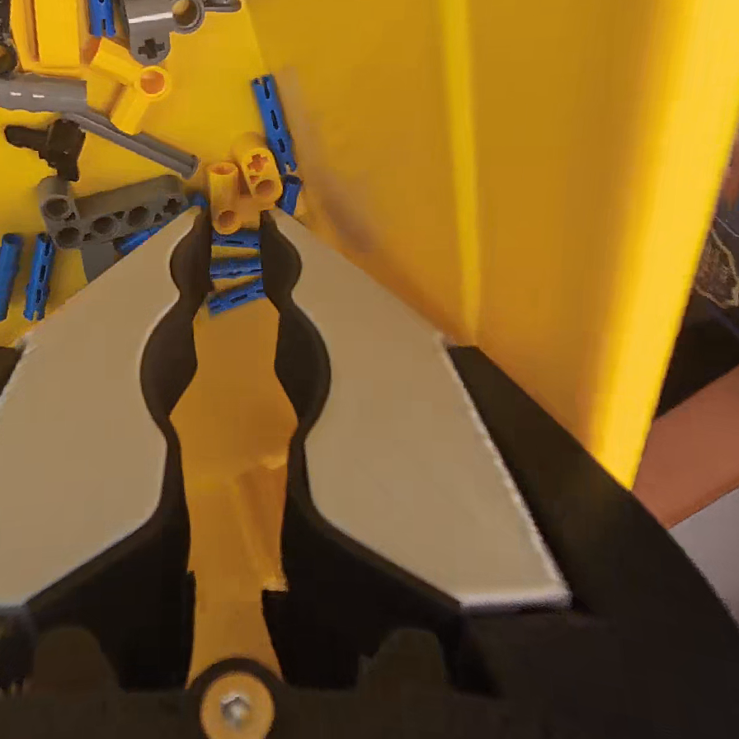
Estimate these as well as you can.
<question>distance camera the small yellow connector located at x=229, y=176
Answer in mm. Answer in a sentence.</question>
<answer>The small yellow connector located at x=229, y=176 appears at a camera distance of 143 millimetres.</answer>
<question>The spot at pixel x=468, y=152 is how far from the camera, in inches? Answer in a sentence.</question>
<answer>The range from the camera to the spot at pixel x=468, y=152 is 2.9 inches.</answer>
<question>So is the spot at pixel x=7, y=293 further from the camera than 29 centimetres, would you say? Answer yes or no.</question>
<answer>No.</answer>
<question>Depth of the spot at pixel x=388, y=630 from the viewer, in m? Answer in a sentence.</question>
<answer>The spot at pixel x=388, y=630 is at a depth of 0.075 metres.</answer>
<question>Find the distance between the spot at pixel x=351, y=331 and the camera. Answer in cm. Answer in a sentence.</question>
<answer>The depth of the spot at pixel x=351, y=331 is 10.0 centimetres.</answer>
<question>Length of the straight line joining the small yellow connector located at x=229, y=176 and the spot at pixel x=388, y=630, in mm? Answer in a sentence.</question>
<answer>The direct distance between the small yellow connector located at x=229, y=176 and the spot at pixel x=388, y=630 works out to 104 millimetres.</answer>
